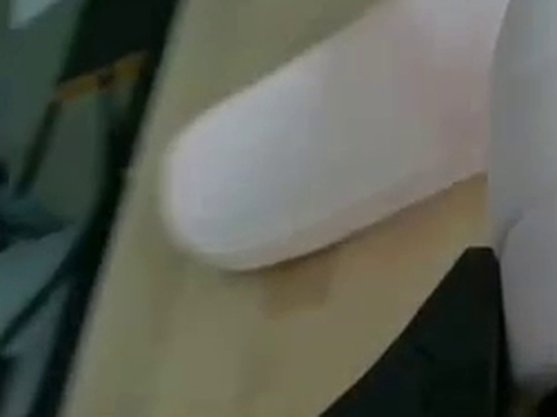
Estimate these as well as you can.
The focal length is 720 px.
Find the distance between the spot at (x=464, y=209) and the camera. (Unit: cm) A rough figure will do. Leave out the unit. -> 26
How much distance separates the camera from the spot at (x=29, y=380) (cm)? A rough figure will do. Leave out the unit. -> 36
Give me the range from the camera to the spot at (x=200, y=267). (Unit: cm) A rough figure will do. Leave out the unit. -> 34
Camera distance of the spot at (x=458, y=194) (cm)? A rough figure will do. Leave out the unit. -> 27
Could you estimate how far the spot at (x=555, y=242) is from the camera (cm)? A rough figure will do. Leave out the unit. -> 8
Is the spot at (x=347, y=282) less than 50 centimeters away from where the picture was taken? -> Yep.
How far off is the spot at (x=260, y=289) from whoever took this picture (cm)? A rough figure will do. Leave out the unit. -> 31
